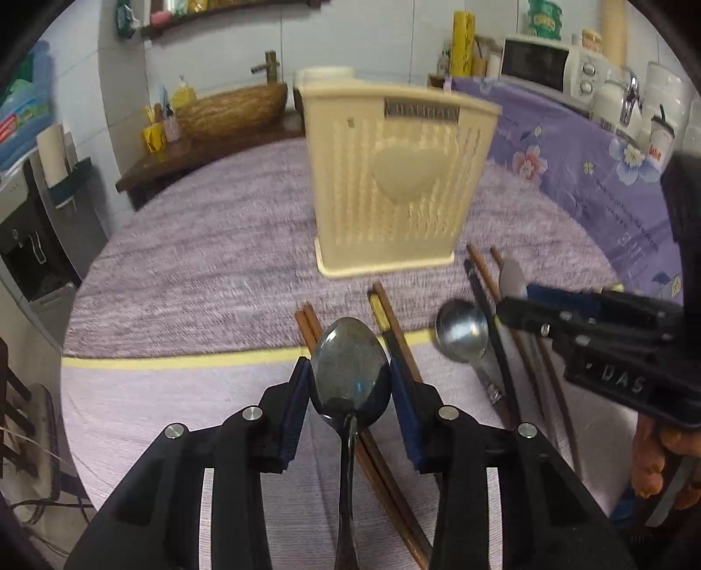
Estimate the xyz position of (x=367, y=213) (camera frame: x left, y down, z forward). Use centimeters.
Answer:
(-1.2, -6.1, 19.6)

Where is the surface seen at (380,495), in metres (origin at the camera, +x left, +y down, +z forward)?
(-0.016, 0.113, 0.119)

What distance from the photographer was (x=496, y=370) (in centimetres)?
17.4

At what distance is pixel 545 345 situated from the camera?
0.184 m

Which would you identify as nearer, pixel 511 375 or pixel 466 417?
pixel 466 417

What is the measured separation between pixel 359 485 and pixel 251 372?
10.3cm

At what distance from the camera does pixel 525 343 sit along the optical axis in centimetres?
18.8

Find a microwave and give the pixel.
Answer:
(543, 61)

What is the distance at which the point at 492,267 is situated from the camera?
0.252 m

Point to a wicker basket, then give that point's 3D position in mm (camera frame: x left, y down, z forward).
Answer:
(231, 109), at (331, -511, 561)

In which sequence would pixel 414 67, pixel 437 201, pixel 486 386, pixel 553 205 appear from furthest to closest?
pixel 414 67 > pixel 553 205 > pixel 437 201 > pixel 486 386

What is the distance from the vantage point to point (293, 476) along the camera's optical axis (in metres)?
0.127

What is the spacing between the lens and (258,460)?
61 mm

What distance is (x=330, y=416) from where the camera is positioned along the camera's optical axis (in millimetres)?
105

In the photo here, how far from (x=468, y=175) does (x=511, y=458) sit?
0.192m

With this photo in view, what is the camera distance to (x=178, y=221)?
31.0 centimetres

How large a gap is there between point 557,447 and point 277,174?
0.485 metres

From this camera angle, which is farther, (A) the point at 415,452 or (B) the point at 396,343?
(B) the point at 396,343

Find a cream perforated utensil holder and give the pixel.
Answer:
[394, 184]

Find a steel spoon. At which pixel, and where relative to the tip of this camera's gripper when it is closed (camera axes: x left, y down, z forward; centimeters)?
(350, 364), offset (0.0, -0.5, -1.9)

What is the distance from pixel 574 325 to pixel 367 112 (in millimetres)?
158
